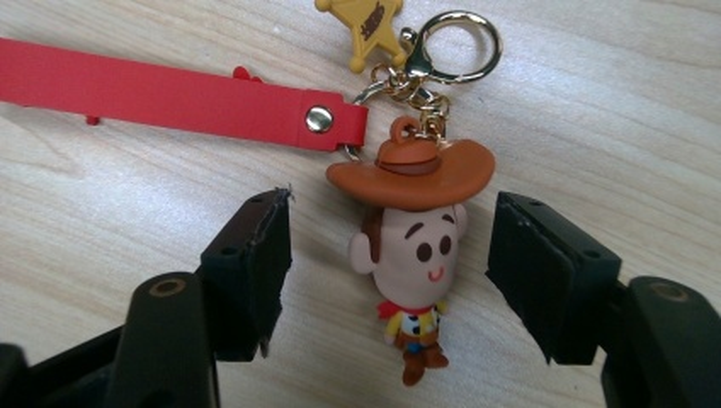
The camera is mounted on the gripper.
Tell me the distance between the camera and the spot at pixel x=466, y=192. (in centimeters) About 7.7 cm.
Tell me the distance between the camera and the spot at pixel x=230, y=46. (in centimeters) About 10.8 cm.
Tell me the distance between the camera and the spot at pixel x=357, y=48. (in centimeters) About 9.9 cm.
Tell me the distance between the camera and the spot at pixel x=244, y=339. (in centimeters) About 7.0 cm.
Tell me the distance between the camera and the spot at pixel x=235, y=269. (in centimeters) About 6.6 cm.
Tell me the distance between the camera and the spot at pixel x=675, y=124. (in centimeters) About 10.9 cm.
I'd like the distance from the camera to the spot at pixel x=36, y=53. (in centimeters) About 9.5 cm.
